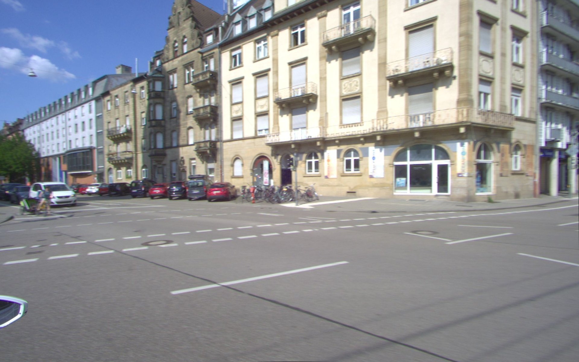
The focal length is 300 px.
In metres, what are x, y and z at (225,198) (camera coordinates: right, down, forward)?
(-5.20, 0.95, 23.86)

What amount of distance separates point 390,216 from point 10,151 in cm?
8960

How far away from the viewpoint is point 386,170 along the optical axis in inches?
842

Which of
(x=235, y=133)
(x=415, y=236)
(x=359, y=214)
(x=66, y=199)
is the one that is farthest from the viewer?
(x=235, y=133)

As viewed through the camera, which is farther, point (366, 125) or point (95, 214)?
point (366, 125)

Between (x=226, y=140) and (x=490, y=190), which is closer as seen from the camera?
(x=490, y=190)

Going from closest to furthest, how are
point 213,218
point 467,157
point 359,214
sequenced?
point 213,218, point 359,214, point 467,157

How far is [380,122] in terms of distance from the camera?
21119mm

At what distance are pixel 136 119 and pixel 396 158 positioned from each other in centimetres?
3799

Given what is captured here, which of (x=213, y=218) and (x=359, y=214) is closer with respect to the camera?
(x=213, y=218)

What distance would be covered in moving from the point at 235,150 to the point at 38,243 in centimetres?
2372

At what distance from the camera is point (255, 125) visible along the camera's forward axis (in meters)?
29.3

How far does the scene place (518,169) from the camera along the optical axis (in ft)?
71.1

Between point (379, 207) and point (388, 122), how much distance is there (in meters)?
7.10

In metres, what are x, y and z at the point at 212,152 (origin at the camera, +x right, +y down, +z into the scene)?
(-8.39, -3.52, 32.20)

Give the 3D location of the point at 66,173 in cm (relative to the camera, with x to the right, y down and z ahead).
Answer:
(-4830, -264, 6390)

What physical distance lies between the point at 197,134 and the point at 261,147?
10.4 meters

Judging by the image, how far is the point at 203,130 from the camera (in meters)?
34.2

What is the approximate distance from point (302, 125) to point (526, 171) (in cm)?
1730

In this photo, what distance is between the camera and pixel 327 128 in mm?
24011

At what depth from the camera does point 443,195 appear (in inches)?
764

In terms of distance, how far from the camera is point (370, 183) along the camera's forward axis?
22.1m

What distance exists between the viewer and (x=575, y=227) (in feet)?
31.9
